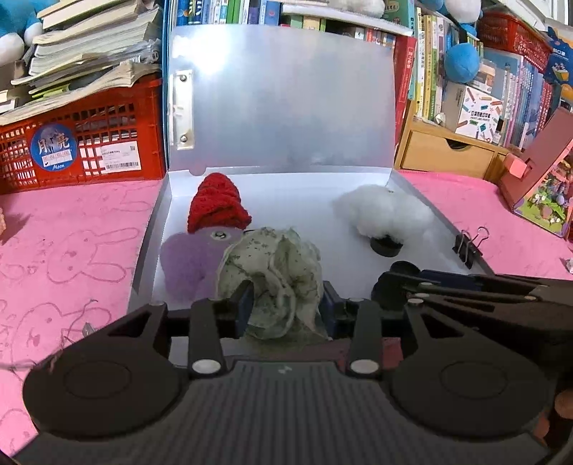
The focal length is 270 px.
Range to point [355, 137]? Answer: around 36.1 centimeters
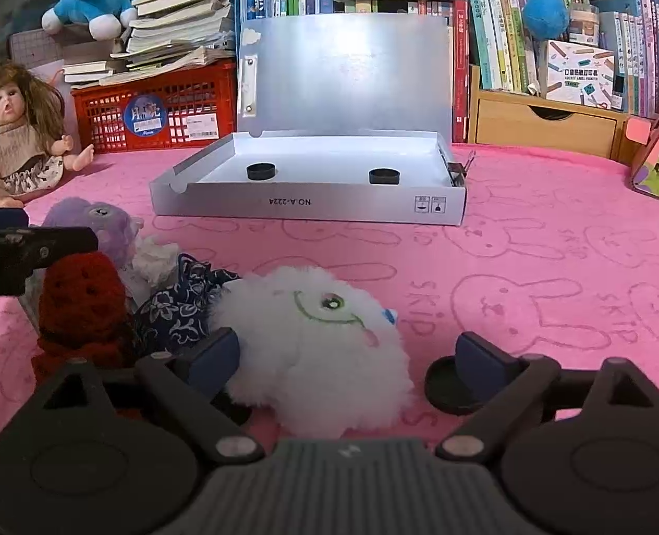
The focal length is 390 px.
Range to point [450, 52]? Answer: around 49.0 centimeters
